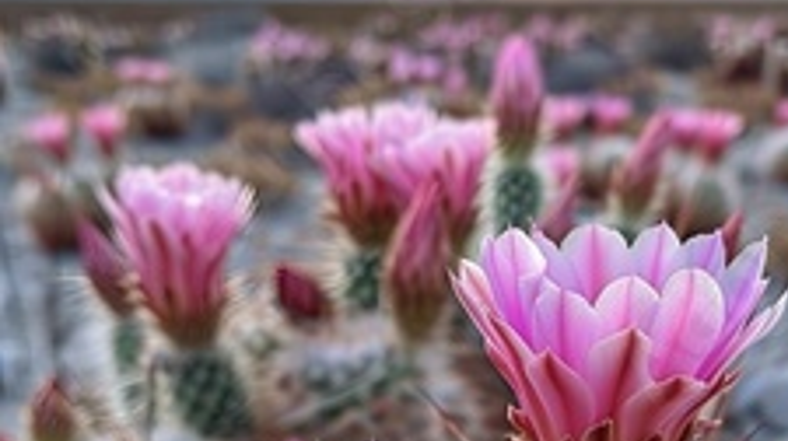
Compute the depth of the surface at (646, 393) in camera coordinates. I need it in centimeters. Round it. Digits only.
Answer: 55
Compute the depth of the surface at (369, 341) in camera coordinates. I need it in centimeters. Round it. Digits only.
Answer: 95
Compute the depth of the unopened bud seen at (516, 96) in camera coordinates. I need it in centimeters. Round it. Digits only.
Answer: 107
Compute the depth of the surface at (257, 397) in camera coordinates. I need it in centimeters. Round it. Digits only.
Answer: 96
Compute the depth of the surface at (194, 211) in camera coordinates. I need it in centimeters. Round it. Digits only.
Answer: 88
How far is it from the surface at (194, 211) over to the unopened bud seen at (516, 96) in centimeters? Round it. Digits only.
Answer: 23
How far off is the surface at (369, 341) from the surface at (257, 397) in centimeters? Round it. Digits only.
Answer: 5
